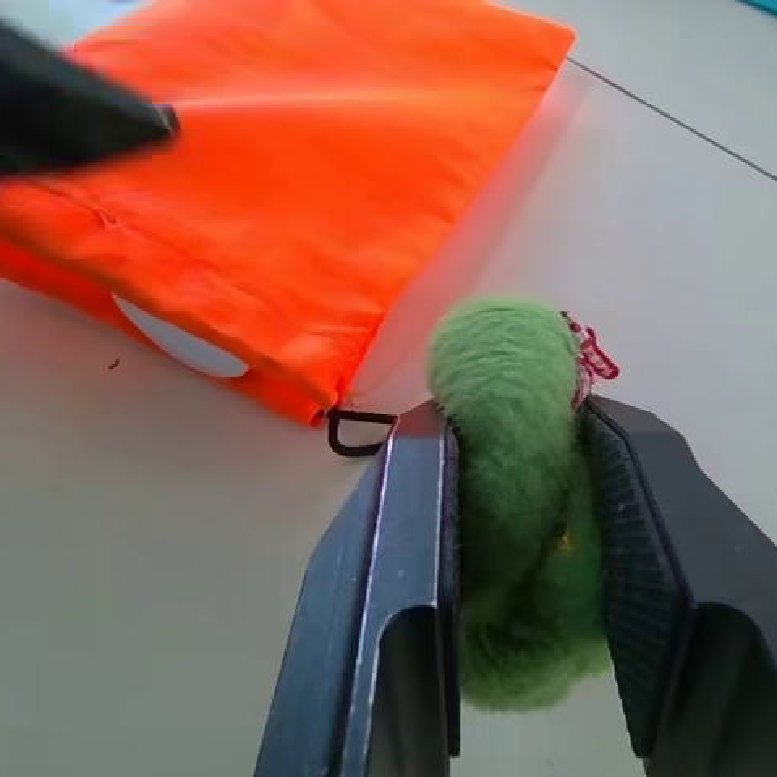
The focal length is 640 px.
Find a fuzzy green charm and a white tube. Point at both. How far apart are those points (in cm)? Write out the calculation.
Fuzzy green charm: pixel (512, 488), depth ≈ 7.8 cm
White tube: pixel (180, 343), depth ≈ 16.2 cm
Gap in the image plane ≈ 8.0 cm
Depth gap = 16.2 - 7.8 = 8.4 cm
Straight-line distance = √(gap in the image plane² + depth gap²) = √(8.0² + 8.4²) = 11.6 cm
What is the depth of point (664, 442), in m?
0.07
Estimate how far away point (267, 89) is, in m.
0.20
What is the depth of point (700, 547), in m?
0.06
